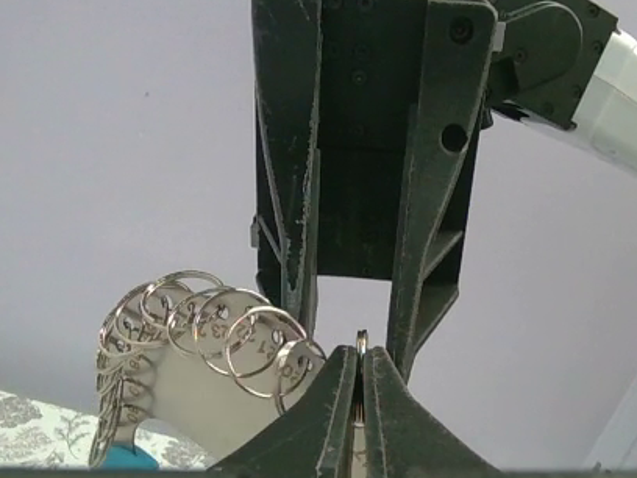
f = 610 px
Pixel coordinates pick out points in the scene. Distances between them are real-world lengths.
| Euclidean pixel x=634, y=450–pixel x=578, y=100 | 25.7 centimeters |
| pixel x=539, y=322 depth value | 72.7 centimeters |
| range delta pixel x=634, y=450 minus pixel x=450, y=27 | 21.8 centimeters |
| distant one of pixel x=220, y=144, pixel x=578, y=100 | pixel x=220, y=144 |
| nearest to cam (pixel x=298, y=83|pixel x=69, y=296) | pixel x=298, y=83 |
